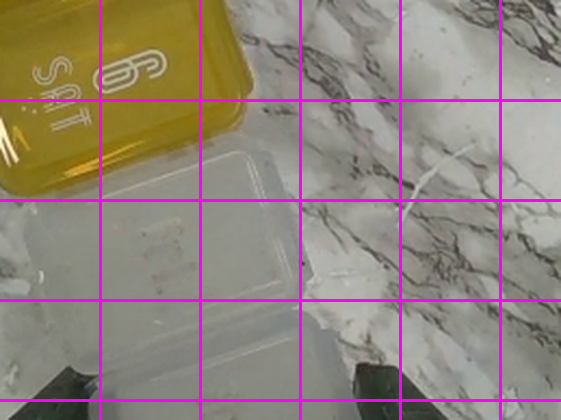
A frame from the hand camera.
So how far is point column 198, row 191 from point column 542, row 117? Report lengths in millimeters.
~213 mm.
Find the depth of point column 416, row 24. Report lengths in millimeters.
~323 mm.
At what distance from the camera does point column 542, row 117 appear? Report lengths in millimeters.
~310 mm.
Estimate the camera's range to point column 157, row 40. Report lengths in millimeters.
~128 mm.
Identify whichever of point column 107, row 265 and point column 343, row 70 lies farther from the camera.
Point column 343, row 70.
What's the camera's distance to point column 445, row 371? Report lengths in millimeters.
~288 mm.
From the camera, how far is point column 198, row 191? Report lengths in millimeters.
~128 mm.
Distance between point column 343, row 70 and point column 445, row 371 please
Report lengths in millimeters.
~116 mm.
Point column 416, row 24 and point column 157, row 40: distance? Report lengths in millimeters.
~211 mm.
